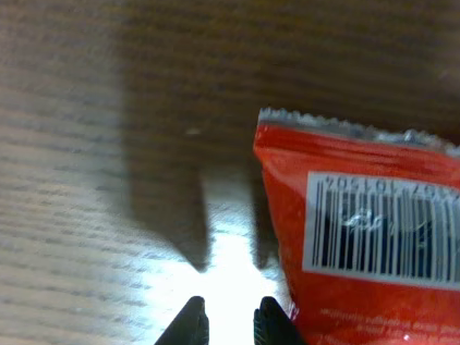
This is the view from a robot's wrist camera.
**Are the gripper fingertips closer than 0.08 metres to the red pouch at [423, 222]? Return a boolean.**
true

